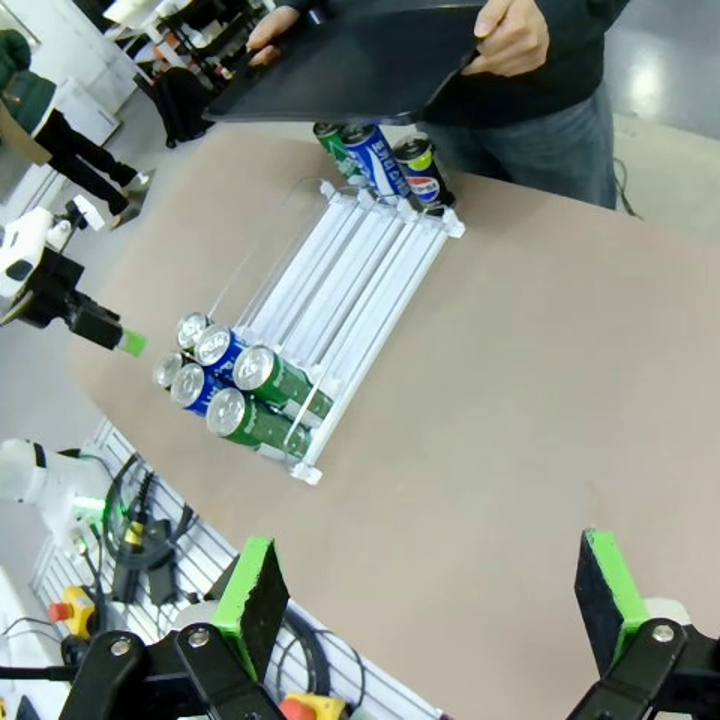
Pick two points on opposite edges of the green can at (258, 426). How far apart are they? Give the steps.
Physical size: about 4.5 cm
Edge pixels: (249, 446), (267, 408)
Apparent size = sqrt((267 - 249)^2 + (446 - 408)^2) = 42 px
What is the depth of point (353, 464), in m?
0.62
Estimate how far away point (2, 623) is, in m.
0.86
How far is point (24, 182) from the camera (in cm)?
308.9
